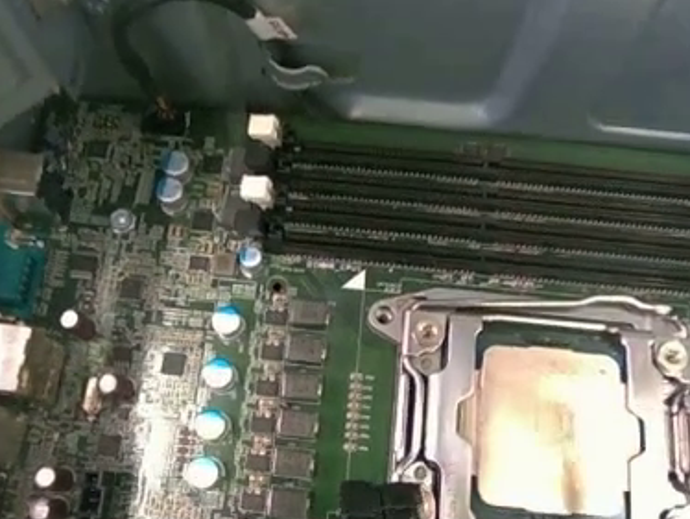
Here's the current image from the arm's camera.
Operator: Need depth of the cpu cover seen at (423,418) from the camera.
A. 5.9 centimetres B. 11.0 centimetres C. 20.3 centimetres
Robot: C
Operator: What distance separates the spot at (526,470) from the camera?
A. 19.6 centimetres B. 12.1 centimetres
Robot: A
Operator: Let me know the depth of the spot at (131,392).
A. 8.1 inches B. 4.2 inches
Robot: A
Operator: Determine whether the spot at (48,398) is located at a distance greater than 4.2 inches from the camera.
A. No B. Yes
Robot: B
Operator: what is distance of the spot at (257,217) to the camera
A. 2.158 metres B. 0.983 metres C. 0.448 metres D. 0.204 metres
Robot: D
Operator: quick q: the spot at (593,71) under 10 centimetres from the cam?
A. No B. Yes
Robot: A
